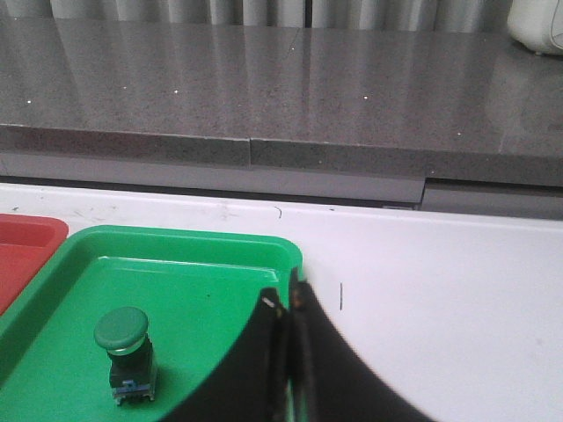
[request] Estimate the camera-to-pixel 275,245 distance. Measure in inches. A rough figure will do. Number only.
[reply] 18
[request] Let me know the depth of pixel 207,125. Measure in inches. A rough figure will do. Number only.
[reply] 23
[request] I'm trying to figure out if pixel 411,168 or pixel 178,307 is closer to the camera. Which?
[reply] pixel 178,307
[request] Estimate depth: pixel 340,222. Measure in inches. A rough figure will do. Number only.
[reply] 22
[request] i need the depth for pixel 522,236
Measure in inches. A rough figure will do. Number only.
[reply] 21
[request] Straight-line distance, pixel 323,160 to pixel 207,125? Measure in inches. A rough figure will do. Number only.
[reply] 6
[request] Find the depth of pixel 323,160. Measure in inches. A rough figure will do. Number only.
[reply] 21
